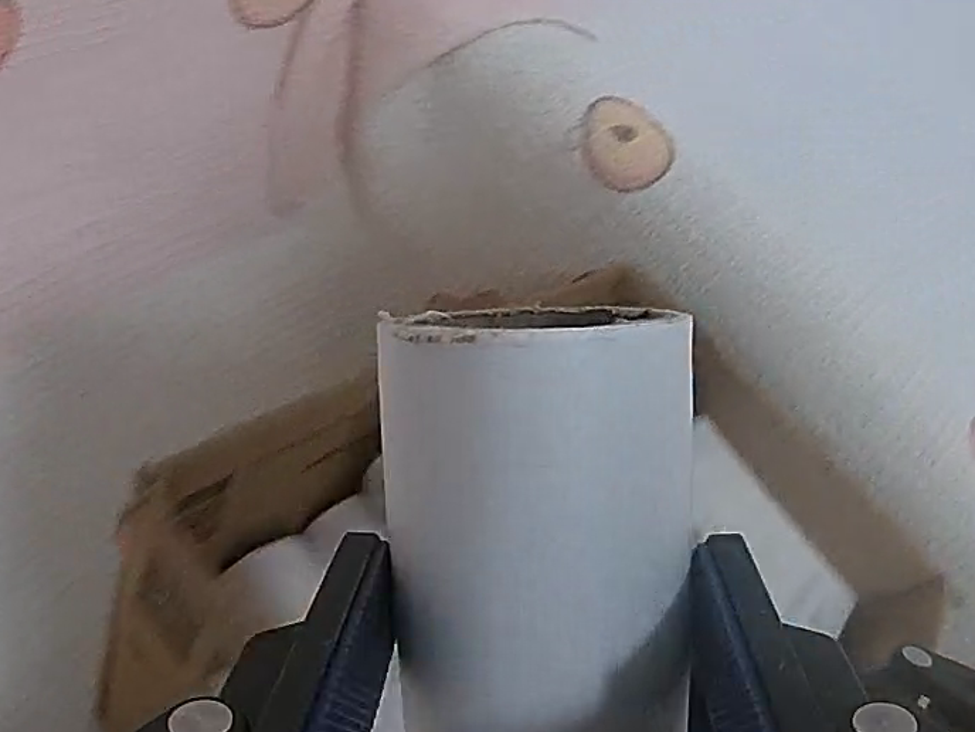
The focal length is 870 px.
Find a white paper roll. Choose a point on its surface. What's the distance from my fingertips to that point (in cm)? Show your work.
Where the fingertips would meet: pixel (559, 559), depth ≈ 13.1 cm
White paper roll: pixel (537, 437), depth ≈ 10.0 cm
Ahead = object depth − fingertip depth = 10.0 − 13.1 = -3.1 cm
Right of the fingertips ≈ -0.2 cm
Down from the fingertips ≈ -2.3 cm
Distance = √(ahead² + right² + down²) = √((-3.1)² + (-0.2)² + (-2.3)²) = 3.9 cm
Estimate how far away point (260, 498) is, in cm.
28.6
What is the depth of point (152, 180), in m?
0.506
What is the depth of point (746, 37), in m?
0.521
